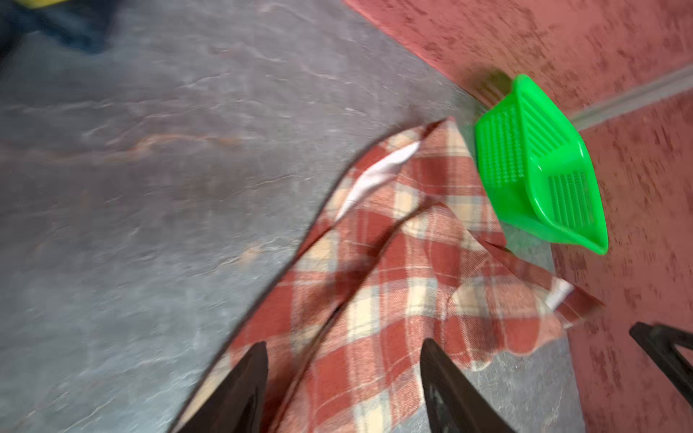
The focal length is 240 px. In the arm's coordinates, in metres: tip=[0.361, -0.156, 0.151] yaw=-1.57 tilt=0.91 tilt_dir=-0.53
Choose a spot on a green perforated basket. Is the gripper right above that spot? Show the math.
Green perforated basket: pixel (523, 196)
Going straight down, the gripper lands at: (253, 321)
Offset right in the picture ~ 0.377 m
Offset up in the picture ~ 0.152 m
Picture right, in the arm's axes = (cos(yaw), sin(yaw)) = (cos(-1.57), sin(-1.57)) = (0.001, -1.000)
Picture up, in the arm's axes = (-sin(yaw), cos(yaw)) = (1.000, 0.001)
Move = offset right * picture right + offset up * picture up = 0.377 * (0.001, -1.000) + 0.152 * (1.000, 0.001) = (0.152, -0.377) m
Target = tip + move = (0.361, -0.156) + (0.152, -0.377) = (0.513, -0.533) m
Distance to move = sqrt(0.152**2 + (-0.377)**2) = 0.406 m
Lined up (within 0.02 m)? 0.406 >= 0.02, so no
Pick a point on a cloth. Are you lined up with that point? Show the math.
Cloth: pixel (405, 272)
Going straight down, the gripper lands at: (253, 321)
Offset right in the picture ~ 0.163 m
Offset up in the picture ~ 0.040 m
Picture right, in the arm's axes = (cos(yaw), sin(yaw)) = (cos(-1.57), sin(-1.57)) = (0.001, -1.000)
Picture up, in the arm's axes = (-sin(yaw), cos(yaw)) = (1.000, 0.001)
Move = offset right * picture right + offset up * picture up = 0.163 * (0.001, -1.000) + 0.040 * (1.000, 0.001) = (0.040, -0.163) m
Target = tip + move = (0.361, -0.156) + (0.040, -0.163) = (0.401, -0.319) m
Distance to move = sqrt(0.040**2 + (-0.163)**2) = 0.168 m
Lined up (within 0.02 m)? 0.168 >= 0.02, so no
